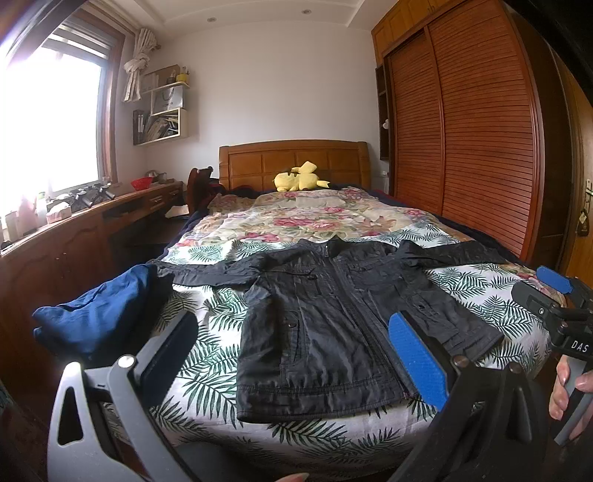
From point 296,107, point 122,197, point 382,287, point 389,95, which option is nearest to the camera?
point 382,287

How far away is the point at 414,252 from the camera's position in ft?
2.206

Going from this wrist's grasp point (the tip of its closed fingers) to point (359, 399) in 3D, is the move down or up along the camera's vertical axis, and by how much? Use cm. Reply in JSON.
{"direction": "down", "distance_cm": 18.6}

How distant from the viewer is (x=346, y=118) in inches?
78.47

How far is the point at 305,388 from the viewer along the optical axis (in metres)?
0.281

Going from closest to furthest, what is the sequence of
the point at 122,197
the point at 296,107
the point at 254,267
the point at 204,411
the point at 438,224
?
the point at 204,411 < the point at 254,267 < the point at 438,224 < the point at 122,197 < the point at 296,107

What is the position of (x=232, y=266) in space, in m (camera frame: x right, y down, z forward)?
(-0.195, 0.064, 0.698)

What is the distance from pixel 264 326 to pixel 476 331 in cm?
42.7

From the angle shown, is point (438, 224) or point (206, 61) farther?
point (206, 61)

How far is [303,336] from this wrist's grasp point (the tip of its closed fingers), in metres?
0.298

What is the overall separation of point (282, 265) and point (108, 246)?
105.5cm

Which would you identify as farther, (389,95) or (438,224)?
(389,95)

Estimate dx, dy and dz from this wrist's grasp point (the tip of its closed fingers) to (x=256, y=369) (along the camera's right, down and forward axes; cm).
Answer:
(-5.6, 14.8, 16.8)

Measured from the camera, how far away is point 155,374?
0.065 m

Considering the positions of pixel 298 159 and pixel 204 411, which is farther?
pixel 298 159

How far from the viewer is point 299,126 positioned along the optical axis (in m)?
2.003

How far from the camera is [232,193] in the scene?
185.4 centimetres

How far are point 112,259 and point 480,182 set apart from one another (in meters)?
2.033

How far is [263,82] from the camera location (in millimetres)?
1808

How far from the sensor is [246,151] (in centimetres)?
199.5

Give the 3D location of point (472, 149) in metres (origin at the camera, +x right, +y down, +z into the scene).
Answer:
(0.922, -0.502, 0.824)

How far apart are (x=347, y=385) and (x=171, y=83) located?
8.384 feet

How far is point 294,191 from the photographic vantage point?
1.868 meters

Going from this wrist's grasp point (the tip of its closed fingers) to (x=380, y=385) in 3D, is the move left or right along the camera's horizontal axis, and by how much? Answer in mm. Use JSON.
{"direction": "right", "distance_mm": 130}

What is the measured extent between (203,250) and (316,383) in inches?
29.43

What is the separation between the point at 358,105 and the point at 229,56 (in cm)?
144.2

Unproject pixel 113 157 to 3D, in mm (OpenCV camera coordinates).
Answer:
(-1542, -766, 1379)
